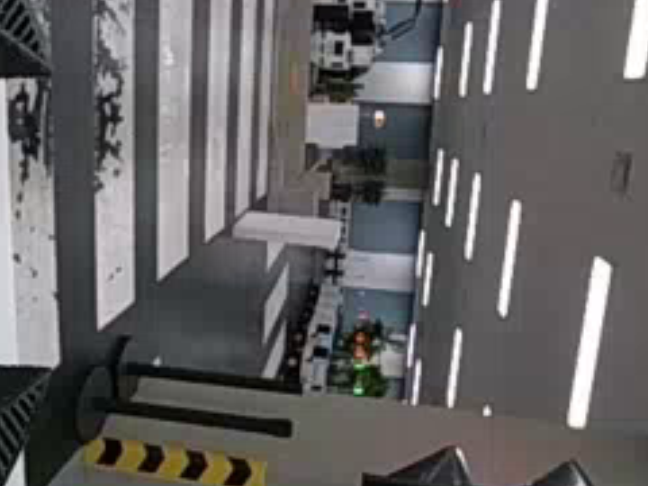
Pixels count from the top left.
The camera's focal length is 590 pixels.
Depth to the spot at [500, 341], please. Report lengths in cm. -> Depth: 654.7 cm.
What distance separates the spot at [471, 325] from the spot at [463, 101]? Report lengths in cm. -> Just about 413.7 cm.
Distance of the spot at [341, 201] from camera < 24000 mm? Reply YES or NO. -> YES.
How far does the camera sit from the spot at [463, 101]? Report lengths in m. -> I'd say 10.277 m.
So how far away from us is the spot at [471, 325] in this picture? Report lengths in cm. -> Somewhere near 818.0 cm.
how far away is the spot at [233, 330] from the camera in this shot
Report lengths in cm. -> Roughly 531.2 cm from the viewpoint.
